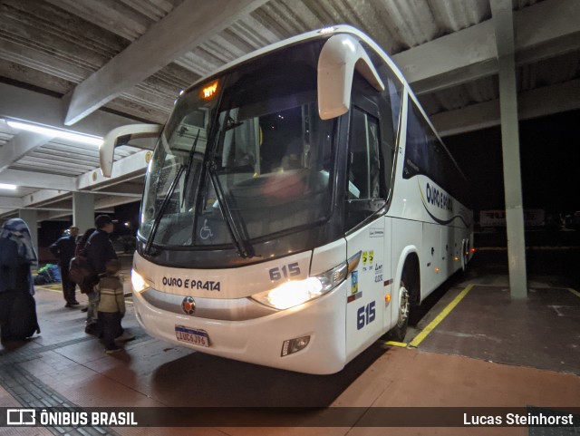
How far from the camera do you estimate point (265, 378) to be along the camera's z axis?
3461 millimetres

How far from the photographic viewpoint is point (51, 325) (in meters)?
5.87

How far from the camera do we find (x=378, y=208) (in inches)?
130

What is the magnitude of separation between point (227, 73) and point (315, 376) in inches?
133

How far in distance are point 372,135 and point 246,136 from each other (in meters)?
1.33

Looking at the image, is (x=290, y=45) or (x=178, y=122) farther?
(x=178, y=122)

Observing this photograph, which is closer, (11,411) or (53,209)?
(11,411)

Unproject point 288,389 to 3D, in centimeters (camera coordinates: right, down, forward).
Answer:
(-1, 173, 322)

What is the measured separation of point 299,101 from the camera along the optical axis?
296 centimetres

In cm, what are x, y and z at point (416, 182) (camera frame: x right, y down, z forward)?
(189, -53, 476)

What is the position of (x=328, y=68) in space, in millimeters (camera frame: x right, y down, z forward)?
(273, -1058, 2256)

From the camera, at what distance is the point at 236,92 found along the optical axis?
10.6 feet

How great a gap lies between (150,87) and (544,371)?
8.77 meters

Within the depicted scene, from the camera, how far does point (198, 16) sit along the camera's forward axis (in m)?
4.91

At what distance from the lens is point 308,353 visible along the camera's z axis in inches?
96.9

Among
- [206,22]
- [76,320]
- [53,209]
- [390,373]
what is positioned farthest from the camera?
[53,209]

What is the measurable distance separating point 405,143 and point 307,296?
2776 millimetres

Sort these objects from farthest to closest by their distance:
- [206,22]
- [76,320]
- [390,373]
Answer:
[76,320], [206,22], [390,373]

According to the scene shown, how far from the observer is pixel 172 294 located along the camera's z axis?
9.54 feet

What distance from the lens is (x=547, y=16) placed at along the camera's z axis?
599cm

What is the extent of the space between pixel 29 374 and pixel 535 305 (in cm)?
812

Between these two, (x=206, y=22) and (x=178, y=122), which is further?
(x=206, y=22)

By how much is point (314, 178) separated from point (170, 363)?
300 centimetres
